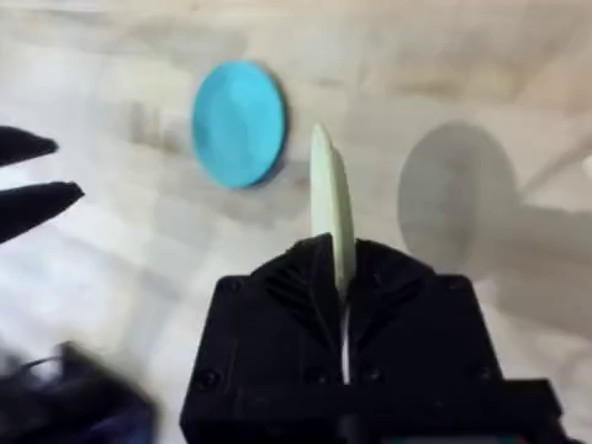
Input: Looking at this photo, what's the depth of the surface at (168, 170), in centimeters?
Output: Close to 50 centimeters.
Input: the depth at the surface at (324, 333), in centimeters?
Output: It's about 13 centimeters away.
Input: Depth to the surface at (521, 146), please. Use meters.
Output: The surface at (521, 146) sits about 0.29 meters away.
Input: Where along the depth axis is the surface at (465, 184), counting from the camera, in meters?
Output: It's about 0.31 meters away.
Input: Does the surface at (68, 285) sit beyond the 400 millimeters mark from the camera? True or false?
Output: true
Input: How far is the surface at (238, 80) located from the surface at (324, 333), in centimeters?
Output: My estimate is 34 centimeters.
